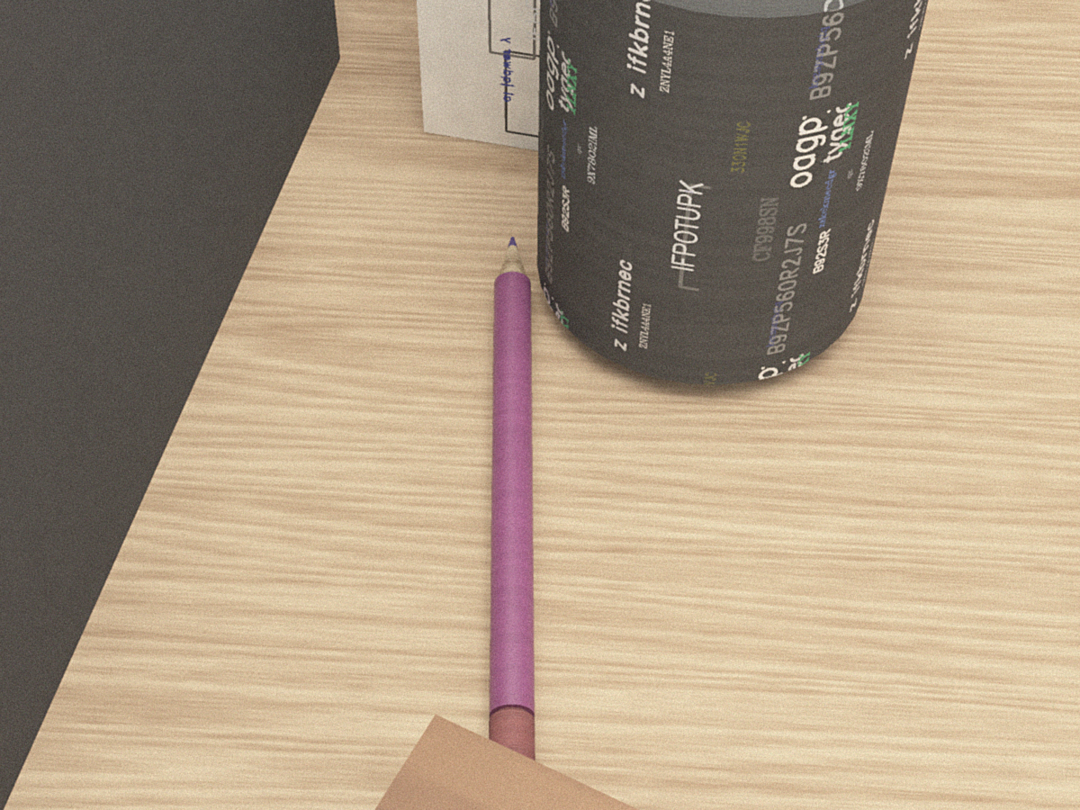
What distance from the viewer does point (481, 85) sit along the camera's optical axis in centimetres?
37.6

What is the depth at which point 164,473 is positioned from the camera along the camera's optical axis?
0.325 meters

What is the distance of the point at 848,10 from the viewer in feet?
0.883

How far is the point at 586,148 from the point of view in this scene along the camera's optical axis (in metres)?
0.302

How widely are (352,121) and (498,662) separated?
0.156m

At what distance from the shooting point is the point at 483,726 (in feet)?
0.952

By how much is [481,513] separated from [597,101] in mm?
81

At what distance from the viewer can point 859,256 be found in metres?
0.325

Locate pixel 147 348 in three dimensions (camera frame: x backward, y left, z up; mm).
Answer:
(-311, 72, 10)

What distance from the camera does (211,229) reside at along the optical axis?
33.5cm

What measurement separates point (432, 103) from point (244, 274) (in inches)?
2.38

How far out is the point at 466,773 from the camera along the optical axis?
0.236m

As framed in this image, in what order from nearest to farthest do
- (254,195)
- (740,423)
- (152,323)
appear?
1. (152,323)
2. (740,423)
3. (254,195)

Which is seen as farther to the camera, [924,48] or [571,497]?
[924,48]

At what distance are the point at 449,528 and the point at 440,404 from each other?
0.101 feet

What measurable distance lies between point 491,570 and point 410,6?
17.6 cm

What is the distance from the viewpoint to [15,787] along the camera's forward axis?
282 mm

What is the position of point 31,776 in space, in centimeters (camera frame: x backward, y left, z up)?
(-28.3, 8.5, -6.2)

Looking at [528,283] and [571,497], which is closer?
[571,497]

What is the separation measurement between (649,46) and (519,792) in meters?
0.122

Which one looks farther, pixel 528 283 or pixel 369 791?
pixel 528 283

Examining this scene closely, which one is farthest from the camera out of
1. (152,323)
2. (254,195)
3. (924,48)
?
(924,48)

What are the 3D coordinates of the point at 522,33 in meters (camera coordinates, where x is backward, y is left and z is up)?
(-0.362, 0.004, 0.080)
